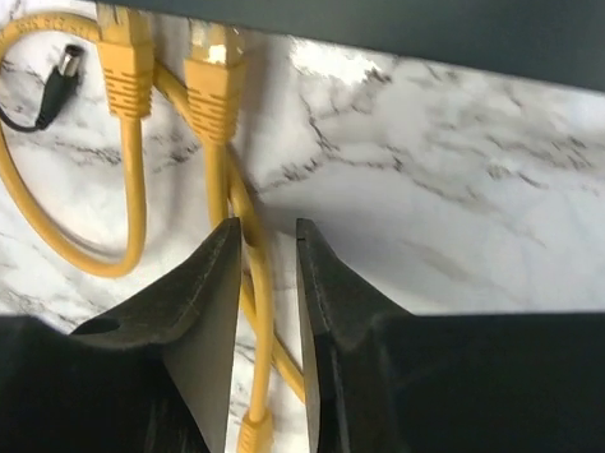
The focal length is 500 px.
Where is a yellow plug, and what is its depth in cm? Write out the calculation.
Pixel: (126, 44)
Edge pixels: (101, 61), (153, 61)
Span in the image = 153 - 101 = 52 px
Physical span ≈ 1.4 cm
Distance = focal length × physical span / span in the image = 500 × 1.4 / 52 = 13.5 cm
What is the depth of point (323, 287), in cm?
9.1
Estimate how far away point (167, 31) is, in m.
0.144
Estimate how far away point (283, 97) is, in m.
0.136
